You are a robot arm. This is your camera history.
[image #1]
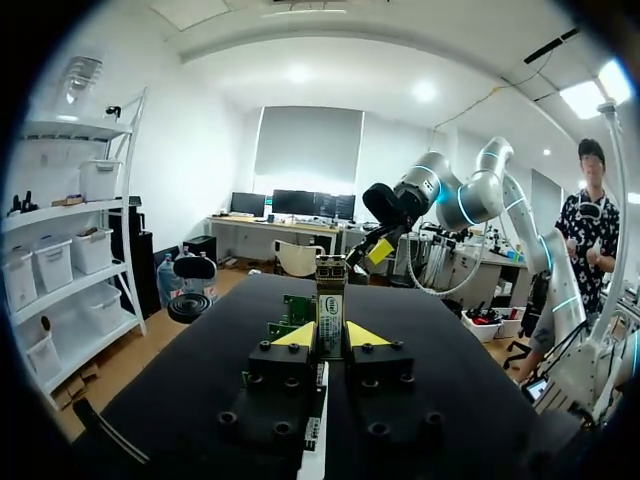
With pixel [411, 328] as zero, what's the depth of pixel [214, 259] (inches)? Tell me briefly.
Depth-wise, pixel [214, 259] exceeds pixel [411, 328] by 76.5 inches.

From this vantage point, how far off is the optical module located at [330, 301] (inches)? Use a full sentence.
The depth at the optical module located at [330, 301] is 4.5 inches.

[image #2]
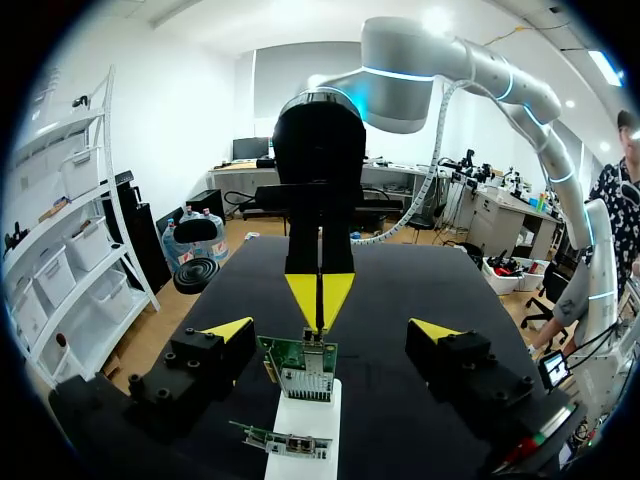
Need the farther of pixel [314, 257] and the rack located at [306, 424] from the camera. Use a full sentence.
Between pixel [314, 257] and the rack located at [306, 424], the greater distance from the camera belongs to the rack located at [306, 424].

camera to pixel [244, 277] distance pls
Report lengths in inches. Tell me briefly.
The photo places pixel [244, 277] at a depth of 17.7 inches.

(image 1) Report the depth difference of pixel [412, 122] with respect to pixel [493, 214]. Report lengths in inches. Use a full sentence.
From the camera, pixel [412, 122] is more distant than pixel [493, 214] by 95.1 inches.

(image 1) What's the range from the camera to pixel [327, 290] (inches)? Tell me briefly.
The z-distance from the camera to pixel [327, 290] is 4.6 inches.

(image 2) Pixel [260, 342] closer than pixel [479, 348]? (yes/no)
no

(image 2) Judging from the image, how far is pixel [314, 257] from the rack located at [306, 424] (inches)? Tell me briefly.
Pixel [314, 257] and the rack located at [306, 424] are 8.5 inches apart.

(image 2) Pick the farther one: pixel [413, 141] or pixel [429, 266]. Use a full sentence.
Looking at pixel [413, 141] and pixel [429, 266], the one further back is pixel [413, 141].

